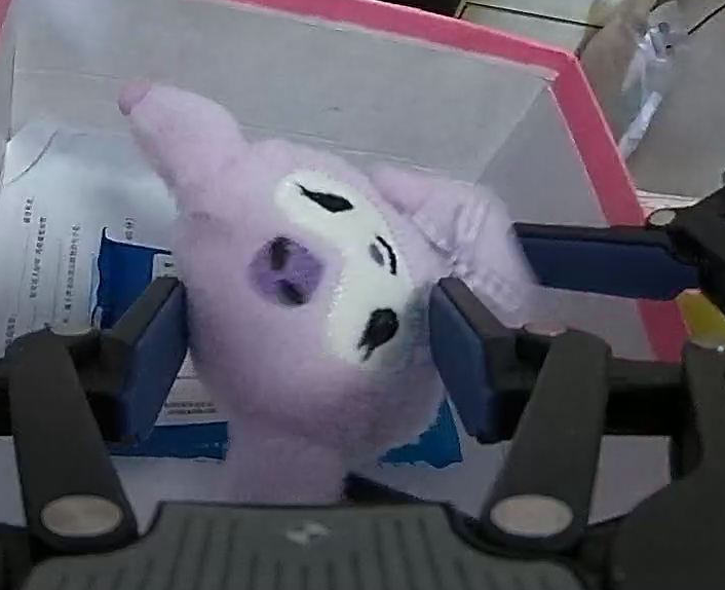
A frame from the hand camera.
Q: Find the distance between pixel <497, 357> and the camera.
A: It's 12 cm away.
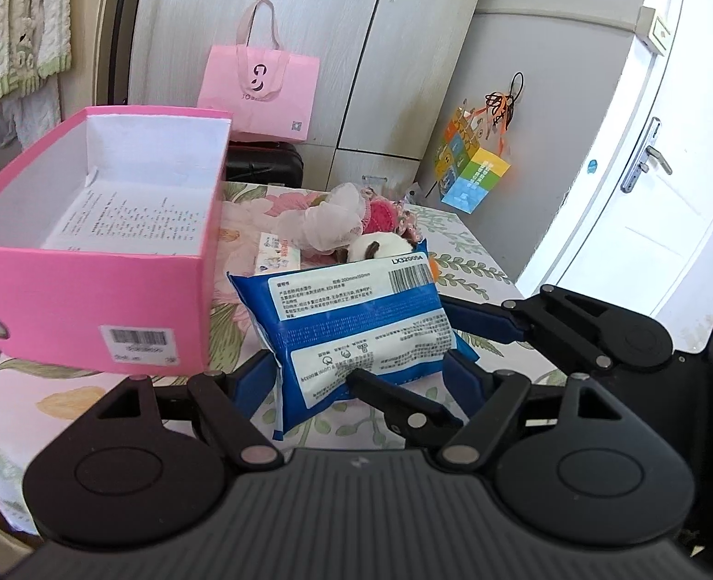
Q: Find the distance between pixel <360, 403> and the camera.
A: It's 25 cm away.
